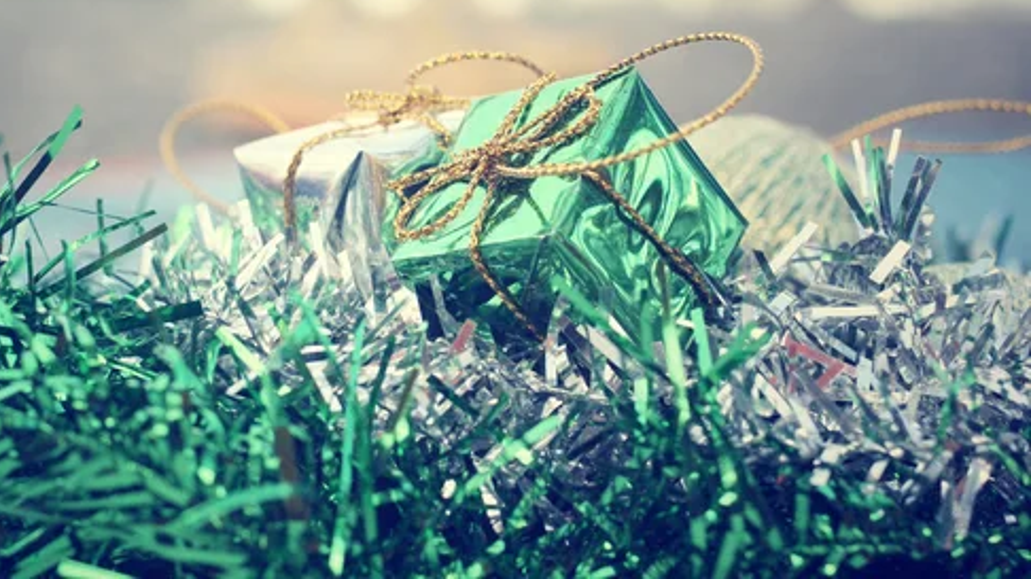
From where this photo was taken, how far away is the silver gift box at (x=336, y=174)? 0.178m
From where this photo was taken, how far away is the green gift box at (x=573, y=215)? 0.154m
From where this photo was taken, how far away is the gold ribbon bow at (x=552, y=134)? 0.162m
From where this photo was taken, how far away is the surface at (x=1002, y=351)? 0.155m
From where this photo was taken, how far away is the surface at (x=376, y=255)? 0.171m
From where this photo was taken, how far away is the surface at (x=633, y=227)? 0.156m
